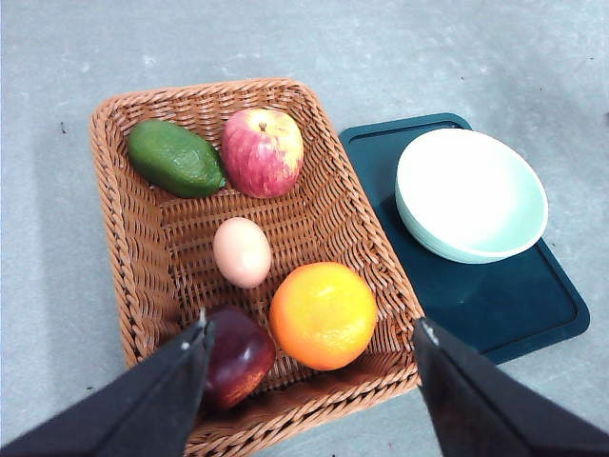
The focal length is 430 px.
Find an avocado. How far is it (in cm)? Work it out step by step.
Location: (176, 158)
Edge pixels: (127, 135), (225, 184)
Span in pixels = √((225 − 127)² + (184 − 135)²) = 110 px
Actual span ≈ 8.7 cm
Depth = focal length × actual span ÷ span in pixels = 430 × 8.7 ÷ 110 = 34.0 cm
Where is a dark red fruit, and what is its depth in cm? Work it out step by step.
Location: (239, 355)
Edge pixels: (239, 402), (242, 313)
Span in pixels = √((242 − 239)² + (402 − 313)²) = 89 px
Actual span ≈ 5.5 cm
Depth = focal length × actual span ÷ span in pixels = 430 × 5.5 ÷ 89 = 26.6 cm
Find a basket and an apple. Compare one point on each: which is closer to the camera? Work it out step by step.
Basket: pixel (119, 219), depth ≈ 31.1 cm
Apple: pixel (264, 151), depth ≈ 34.6 cm
Depths: 31.1 < 34.6
Closer: basket
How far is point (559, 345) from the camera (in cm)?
38.8
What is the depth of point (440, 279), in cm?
40.1
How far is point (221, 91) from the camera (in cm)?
39.4
